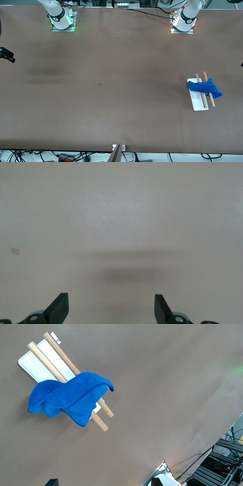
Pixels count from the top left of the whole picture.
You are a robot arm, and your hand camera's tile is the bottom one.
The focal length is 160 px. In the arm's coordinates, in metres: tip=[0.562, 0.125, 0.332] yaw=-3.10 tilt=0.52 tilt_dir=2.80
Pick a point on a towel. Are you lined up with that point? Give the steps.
Towel: at (68, 397)
Spot straight below the gripper: (57, 416)
Offset right in the image ≈ 0.006 m
Offset up in the image ≈ 0.070 m
Image right, in the arm's axes = (cos(yaw), sin(yaw)) = (cos(-3.10), sin(-3.10)) = (-0.999, -0.042)
Image up, in the arm's axes = (-sin(yaw), cos(yaw)) = (0.042, -0.999)
Move = offset right × image right + offset up × image up = 0.006 × (-0.999, -0.042) + 0.070 × (0.042, -0.999) = (-0.003, -0.070) m
New position = tip + move = (0.562, 0.125) + (-0.003, -0.070) = (0.559, 0.055) m
Length of the move = √((-0.003)² + (-0.070)²) = 0.070 m
Lined up (within 0.02 m)? 0.070 ≥ 0.02, so no
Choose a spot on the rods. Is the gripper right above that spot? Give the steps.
Rods: at (55, 350)
Spot straight below the gripper: (57, 416)
Offset right in the image ≈ 0.000 m
Offset up in the image ≈ 0.161 m
Image right, in the arm's axes = (cos(yaw), sin(yaw)) = (cos(-3.10), sin(-3.10)) = (-0.999, -0.042)
Image up, in the arm's axes = (-sin(yaw), cos(yaw)) = (0.042, -0.999)
Move = offset right × image right + offset up × image up = 0.000 × (-0.999, -0.042) + 0.161 × (0.042, -0.999) = (0.007, -0.161) m
New position = tip + move = (0.562, 0.125) + (0.007, -0.161) = (0.569, -0.036) m
Length of the move = √(0.007² + (-0.161)²) = 0.161 m
Lined up (within 0.02 m)? 0.161 ≥ 0.02, so no
